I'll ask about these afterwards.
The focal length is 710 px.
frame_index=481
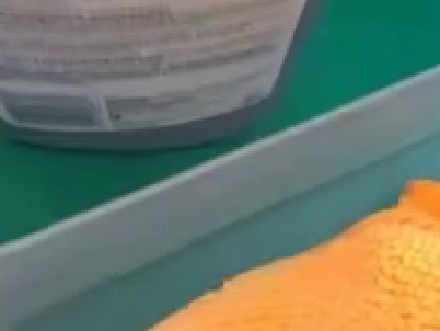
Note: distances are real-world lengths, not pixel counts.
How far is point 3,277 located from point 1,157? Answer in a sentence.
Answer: I get 6.5 cm.
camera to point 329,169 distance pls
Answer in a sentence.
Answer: Point 329,169 sits about 21.3 cm away.
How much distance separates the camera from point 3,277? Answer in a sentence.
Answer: I'd say 15.8 cm.
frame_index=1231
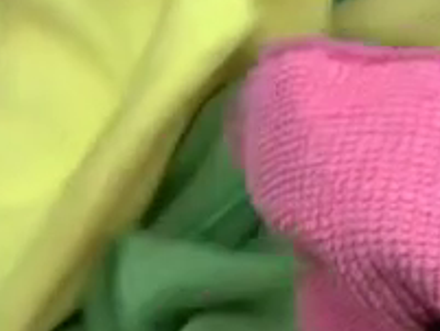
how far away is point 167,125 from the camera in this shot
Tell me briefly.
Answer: Maybe 22.5 cm.
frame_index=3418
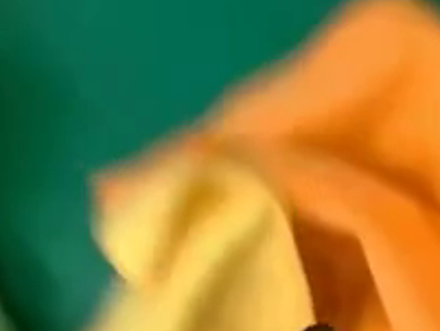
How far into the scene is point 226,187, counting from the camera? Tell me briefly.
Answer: Roughly 20.8 cm from the viewpoint.
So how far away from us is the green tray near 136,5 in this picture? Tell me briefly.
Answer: Around 27.3 cm.
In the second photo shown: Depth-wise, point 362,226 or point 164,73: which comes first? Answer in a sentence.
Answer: I'd say point 362,226.
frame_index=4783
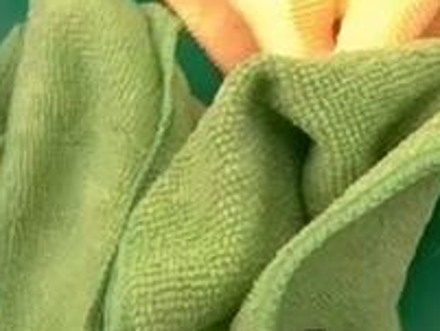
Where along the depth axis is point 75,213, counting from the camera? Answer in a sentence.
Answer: Point 75,213 sits about 22.2 cm away.
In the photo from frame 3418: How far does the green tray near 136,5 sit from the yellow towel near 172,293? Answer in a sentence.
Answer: I'd say 11.1 cm.
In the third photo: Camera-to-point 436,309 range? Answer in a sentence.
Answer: It's 19.2 cm away.
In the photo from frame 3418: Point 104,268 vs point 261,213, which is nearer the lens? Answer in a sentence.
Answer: Point 261,213 is closest.
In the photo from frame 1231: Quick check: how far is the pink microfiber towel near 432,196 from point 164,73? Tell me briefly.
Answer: Just about 13.2 cm.
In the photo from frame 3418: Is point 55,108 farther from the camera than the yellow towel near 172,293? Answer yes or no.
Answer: Yes
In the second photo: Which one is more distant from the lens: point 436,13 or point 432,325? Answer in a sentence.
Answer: Point 436,13, it's more distant.
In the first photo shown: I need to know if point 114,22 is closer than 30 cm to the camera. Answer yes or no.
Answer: Yes
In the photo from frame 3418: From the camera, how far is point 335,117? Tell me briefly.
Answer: About 21.9 cm from the camera.
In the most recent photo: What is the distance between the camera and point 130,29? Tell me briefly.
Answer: Close to 21.6 cm.
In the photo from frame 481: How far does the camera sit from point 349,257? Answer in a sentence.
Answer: Its depth is about 9.4 cm.
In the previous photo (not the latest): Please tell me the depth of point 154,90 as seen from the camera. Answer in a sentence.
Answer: Point 154,90 sits about 27.7 cm away.
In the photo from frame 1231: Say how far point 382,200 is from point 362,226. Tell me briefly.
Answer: About 0.5 cm, straight-line.
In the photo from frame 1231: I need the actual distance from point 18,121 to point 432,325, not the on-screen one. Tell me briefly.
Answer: Around 21.6 cm.
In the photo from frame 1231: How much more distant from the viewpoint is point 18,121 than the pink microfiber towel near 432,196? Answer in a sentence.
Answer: Point 18,121 sits 18.3 cm further back.
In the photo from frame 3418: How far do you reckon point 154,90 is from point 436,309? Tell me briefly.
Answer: About 13.6 cm, straight-line.
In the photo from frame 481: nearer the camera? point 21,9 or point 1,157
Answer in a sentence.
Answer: Point 21,9 is the nearer one.
